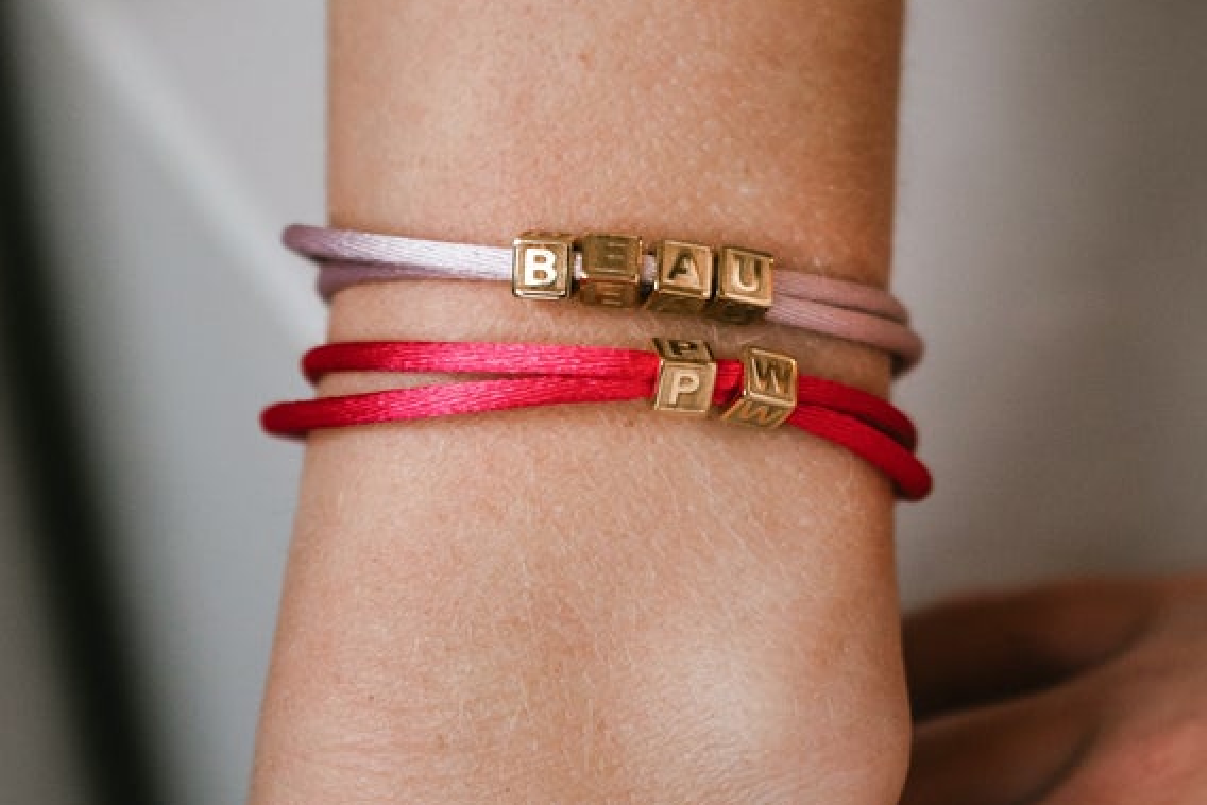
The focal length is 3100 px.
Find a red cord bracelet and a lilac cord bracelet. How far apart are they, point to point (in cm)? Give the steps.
Red cord bracelet: pixel (613, 381), depth ≈ 28.7 cm
Lilac cord bracelet: pixel (623, 275), depth ≈ 28.7 cm
Offset across the image ≈ 1.0 cm
Depth offset = 28.7 - 28.7 = 0.0 cm
Total distance = sqrt(offset across the image^2 + depth offset^2) = sqrt(1.0^2 + 0.0^2) = 1.0 cm
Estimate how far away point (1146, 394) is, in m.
0.365
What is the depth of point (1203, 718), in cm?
31.9
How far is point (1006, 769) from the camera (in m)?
0.327
